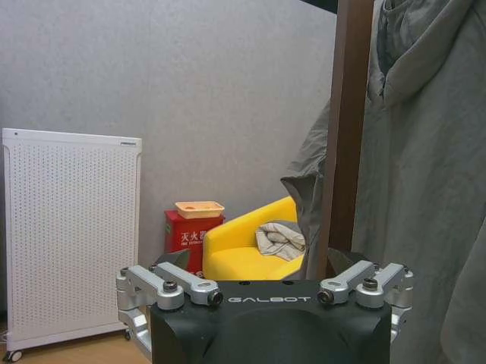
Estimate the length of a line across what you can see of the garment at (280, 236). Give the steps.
Physical span ≈ 23.7 cm
Edge pixels: (280, 221), (280, 257)
Apparent span = 257 - 221 = 36 px
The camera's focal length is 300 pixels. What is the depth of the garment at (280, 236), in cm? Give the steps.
Distance from the camera = focal length · physical span / apparent span = 300 · 23.7 / 36 = 197.5 cm
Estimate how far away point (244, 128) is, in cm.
212.4
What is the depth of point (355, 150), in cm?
68.3
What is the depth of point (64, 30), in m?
1.553
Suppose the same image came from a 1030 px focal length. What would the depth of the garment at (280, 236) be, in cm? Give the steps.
Distance from the camera = focal length · physical span / apparent span = 1030 · 23.7 / 36 = 678.1 cm
